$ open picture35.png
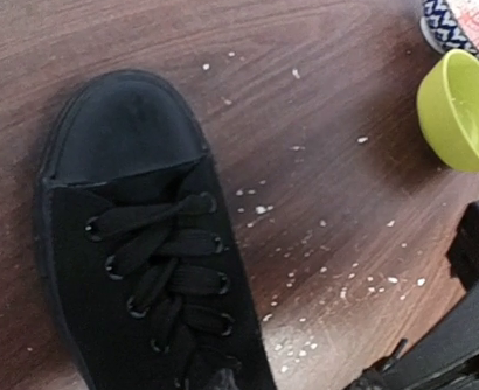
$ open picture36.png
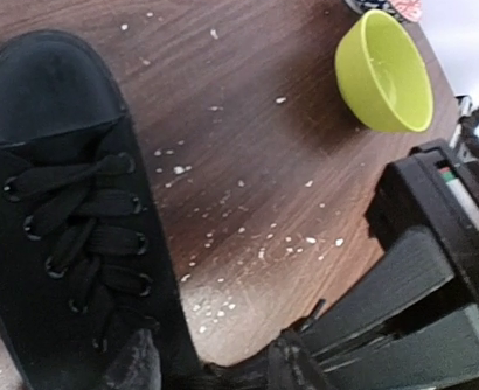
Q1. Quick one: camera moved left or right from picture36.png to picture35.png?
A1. Left

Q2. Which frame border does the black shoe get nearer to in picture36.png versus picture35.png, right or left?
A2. Left

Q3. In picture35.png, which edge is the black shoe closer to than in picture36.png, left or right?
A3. Right

